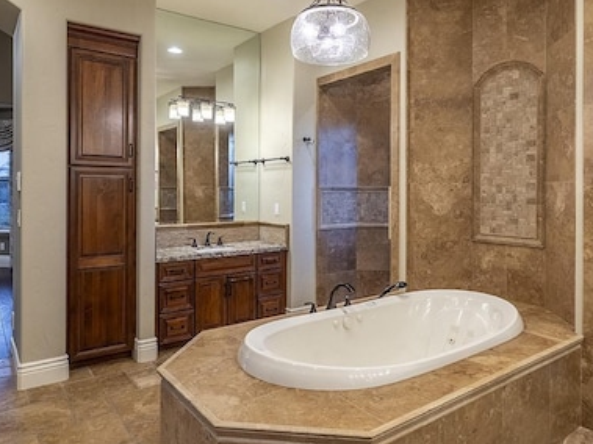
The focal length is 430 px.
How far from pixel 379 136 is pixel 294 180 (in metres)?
1.14

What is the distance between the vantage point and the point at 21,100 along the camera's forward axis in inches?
118

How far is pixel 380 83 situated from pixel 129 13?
246cm

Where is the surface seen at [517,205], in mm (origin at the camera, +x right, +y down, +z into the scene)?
(1644, -127, 3131)

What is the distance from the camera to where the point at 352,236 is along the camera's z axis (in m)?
4.71

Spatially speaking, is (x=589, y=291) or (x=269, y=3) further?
(x=269, y=3)

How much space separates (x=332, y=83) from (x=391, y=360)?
2.64 meters

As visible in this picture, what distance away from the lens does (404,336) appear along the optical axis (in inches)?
116

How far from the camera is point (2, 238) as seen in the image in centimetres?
785

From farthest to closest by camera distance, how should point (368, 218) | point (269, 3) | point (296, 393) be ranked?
1. point (368, 218)
2. point (269, 3)
3. point (296, 393)

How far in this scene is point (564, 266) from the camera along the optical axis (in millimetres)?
2693

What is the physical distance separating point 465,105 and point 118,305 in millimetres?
3161

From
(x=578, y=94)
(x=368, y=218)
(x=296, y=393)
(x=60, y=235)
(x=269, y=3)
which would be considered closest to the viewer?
(x=296, y=393)

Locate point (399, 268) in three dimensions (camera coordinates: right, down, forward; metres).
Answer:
(0.86, 0.37, 3.54)

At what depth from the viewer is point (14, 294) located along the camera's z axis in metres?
3.34

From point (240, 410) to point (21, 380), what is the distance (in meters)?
2.20

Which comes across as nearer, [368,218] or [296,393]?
[296,393]

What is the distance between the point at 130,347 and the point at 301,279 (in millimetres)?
1663

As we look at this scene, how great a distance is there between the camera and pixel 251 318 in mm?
4165

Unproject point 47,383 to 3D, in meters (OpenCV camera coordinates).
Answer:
(-1.71, 1.11, 3.19)

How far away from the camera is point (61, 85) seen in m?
3.08

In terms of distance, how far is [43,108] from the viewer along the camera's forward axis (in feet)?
9.93

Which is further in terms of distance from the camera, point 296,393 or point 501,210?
point 501,210
